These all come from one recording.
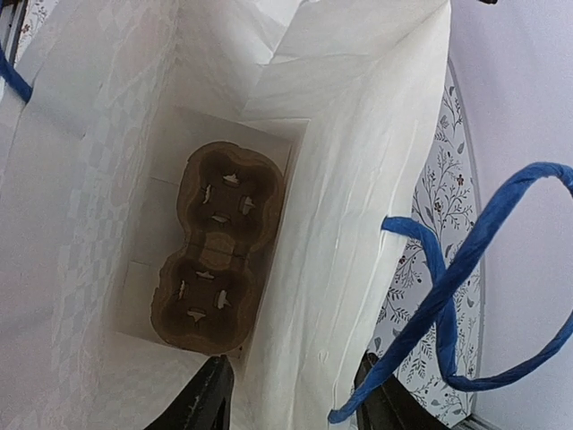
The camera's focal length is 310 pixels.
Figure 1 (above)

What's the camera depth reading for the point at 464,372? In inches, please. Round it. 18in
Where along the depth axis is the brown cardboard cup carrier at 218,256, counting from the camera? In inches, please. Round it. 12in
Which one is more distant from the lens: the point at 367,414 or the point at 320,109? the point at 320,109
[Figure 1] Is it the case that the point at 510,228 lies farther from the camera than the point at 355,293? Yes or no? yes
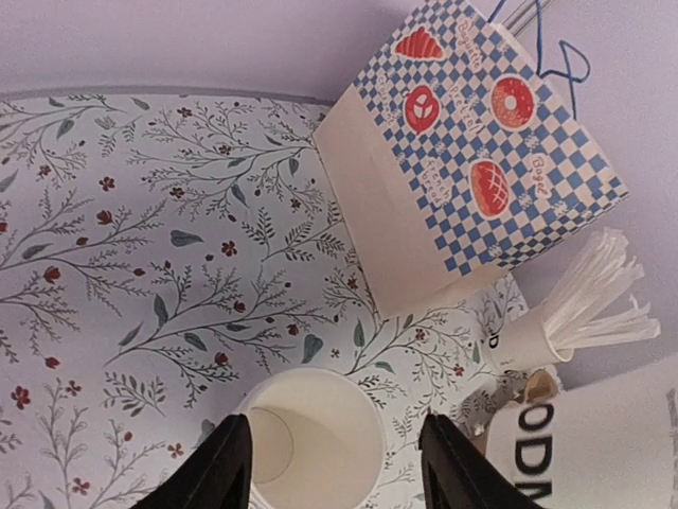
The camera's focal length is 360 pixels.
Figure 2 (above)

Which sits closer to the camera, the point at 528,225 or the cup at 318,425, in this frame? the cup at 318,425
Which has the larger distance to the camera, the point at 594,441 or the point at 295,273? the point at 295,273
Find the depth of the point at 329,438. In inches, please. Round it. 9in
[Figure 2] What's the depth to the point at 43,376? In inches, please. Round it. 8in
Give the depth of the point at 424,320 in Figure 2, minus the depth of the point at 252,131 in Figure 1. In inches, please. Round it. 4in
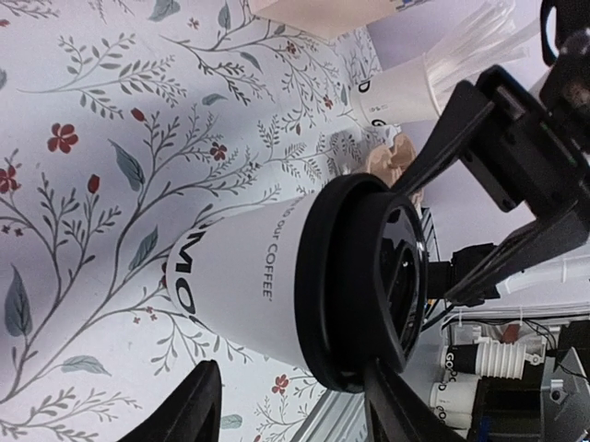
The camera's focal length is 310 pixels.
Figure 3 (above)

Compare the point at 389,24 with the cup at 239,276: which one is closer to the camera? the cup at 239,276
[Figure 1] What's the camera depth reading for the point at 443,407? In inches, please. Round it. 18in
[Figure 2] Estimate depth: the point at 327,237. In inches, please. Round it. 17in
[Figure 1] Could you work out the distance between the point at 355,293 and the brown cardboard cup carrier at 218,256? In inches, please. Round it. 8in
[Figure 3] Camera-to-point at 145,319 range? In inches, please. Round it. 6in
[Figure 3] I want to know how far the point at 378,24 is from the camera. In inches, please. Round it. 21in
